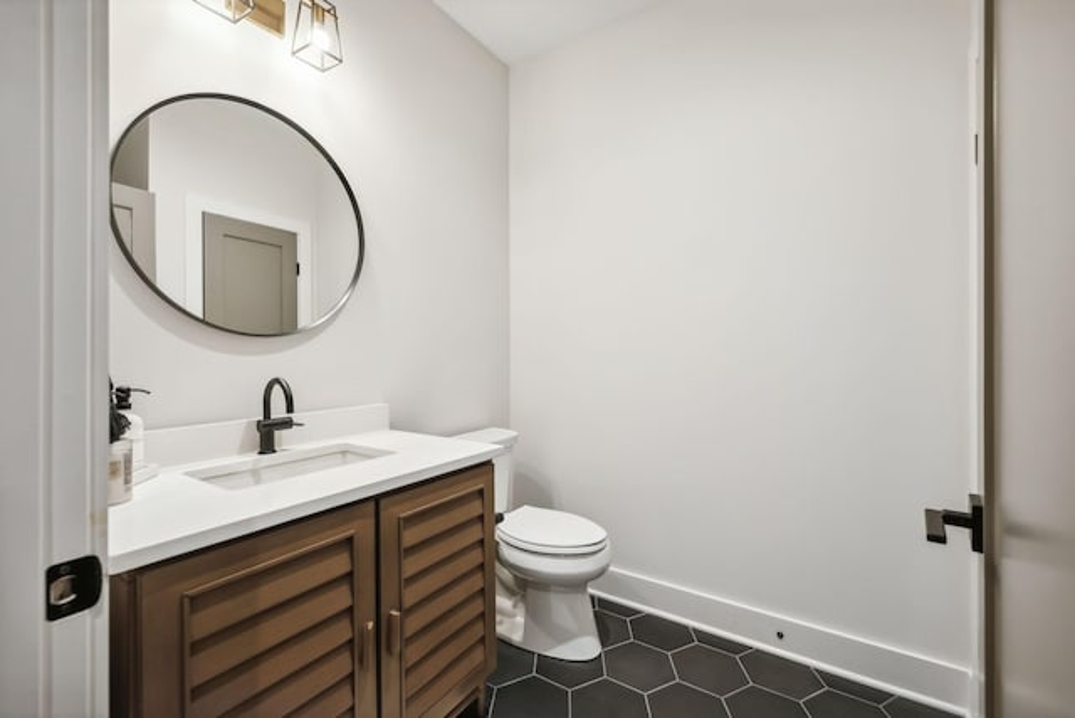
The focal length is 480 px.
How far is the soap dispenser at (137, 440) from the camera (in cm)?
109.0
